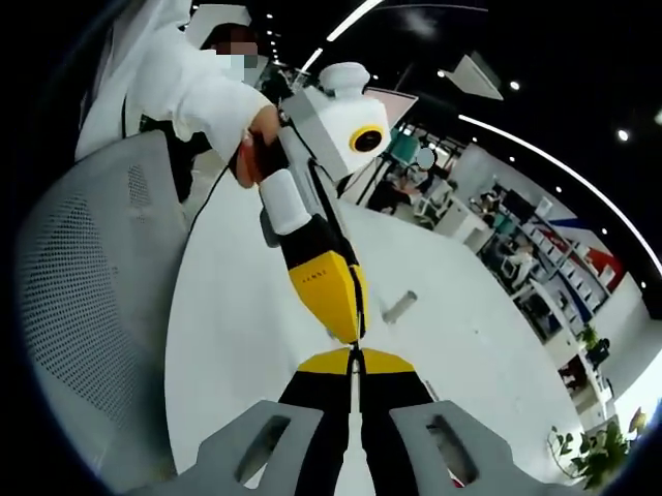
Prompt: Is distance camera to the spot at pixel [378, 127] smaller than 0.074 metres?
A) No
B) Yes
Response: A

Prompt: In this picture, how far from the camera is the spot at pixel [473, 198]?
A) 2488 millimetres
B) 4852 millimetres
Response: B

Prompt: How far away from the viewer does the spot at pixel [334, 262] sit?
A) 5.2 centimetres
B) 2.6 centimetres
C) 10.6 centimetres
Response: C

